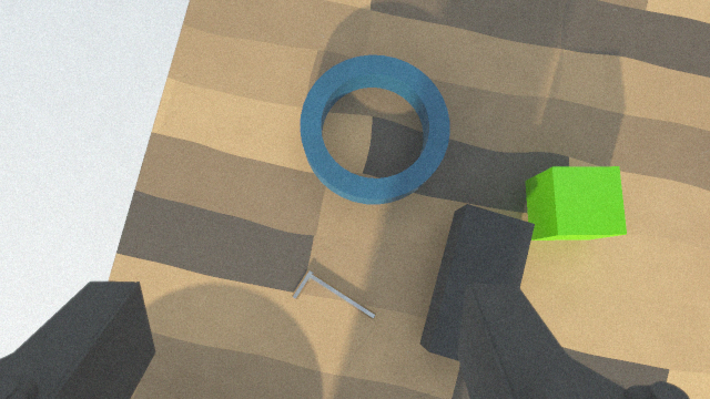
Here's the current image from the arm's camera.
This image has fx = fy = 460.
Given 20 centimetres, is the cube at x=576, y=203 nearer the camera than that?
no
